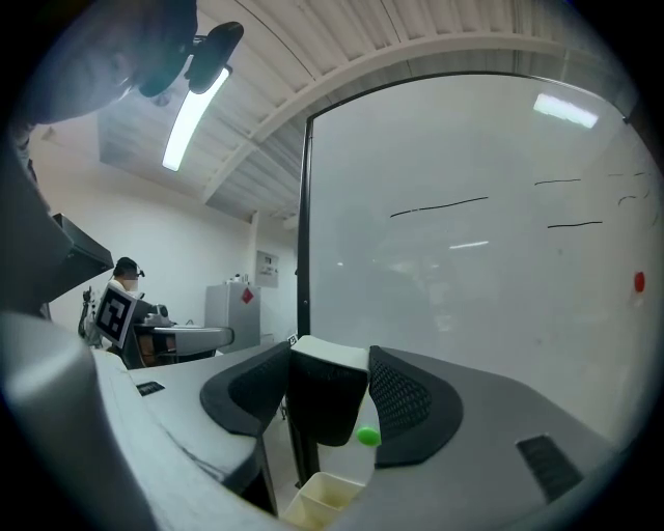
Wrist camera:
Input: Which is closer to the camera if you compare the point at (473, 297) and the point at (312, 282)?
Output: the point at (473, 297)
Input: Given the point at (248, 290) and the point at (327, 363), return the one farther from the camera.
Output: the point at (248, 290)
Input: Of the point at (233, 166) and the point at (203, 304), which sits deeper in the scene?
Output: the point at (203, 304)
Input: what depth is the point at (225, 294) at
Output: 1.80 metres
